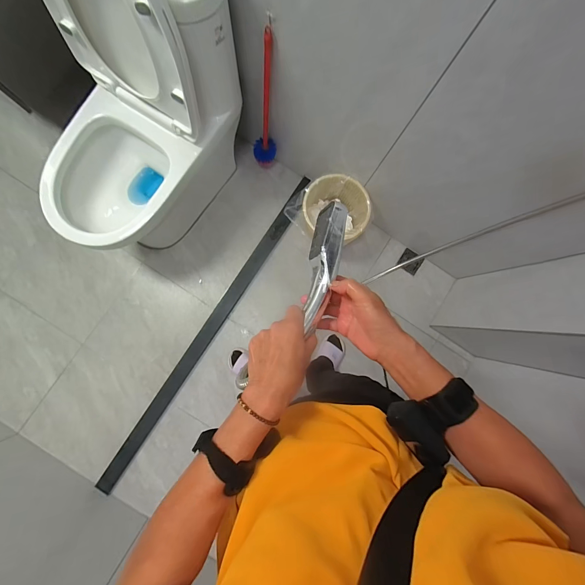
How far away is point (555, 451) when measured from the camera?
84.8 cm

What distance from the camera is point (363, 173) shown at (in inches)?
45.24

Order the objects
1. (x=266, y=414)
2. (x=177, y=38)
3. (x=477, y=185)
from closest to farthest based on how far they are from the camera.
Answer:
(x=266, y=414) < (x=177, y=38) < (x=477, y=185)

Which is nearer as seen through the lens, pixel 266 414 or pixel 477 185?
pixel 266 414

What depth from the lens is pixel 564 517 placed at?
0.835ft

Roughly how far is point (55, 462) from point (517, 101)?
6.255ft

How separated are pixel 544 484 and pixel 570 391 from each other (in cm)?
81.0

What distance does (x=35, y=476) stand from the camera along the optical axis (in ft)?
3.890

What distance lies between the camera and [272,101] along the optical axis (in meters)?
1.088

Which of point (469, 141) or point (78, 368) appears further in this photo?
point (78, 368)

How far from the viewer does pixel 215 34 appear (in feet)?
2.238

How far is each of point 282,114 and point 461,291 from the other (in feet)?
3.166

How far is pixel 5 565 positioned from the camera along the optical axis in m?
1.052

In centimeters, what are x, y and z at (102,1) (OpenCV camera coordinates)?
(-44.6, -68.3, 70.4)

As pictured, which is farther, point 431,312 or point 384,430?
point 431,312

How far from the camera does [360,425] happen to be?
0.336 metres

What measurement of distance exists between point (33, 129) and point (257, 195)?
994 millimetres

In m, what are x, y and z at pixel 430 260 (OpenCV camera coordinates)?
(0.592, -0.139, 1.287)

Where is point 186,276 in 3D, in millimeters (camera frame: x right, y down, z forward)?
(-448, -67, 1269)

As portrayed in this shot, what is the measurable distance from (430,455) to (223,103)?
101.0 cm

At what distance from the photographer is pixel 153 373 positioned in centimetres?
123.1

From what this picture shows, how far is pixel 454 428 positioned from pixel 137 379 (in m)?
1.227

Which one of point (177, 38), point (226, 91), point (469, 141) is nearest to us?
point (177, 38)
